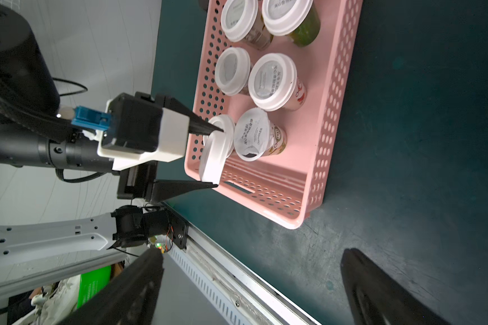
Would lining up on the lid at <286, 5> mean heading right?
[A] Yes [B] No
[A]
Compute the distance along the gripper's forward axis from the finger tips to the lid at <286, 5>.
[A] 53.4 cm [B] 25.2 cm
[B]
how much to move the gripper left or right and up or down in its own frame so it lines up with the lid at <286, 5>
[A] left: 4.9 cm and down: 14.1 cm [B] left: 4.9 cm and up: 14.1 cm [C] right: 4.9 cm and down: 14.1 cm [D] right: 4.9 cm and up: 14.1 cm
[D]
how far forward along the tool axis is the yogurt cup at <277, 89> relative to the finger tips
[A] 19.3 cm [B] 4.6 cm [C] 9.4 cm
[A]
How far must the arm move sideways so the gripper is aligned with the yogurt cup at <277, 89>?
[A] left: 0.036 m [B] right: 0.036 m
[B]
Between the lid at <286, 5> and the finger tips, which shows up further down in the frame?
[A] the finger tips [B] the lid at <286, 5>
[A]
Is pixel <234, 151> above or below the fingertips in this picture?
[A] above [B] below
[A]
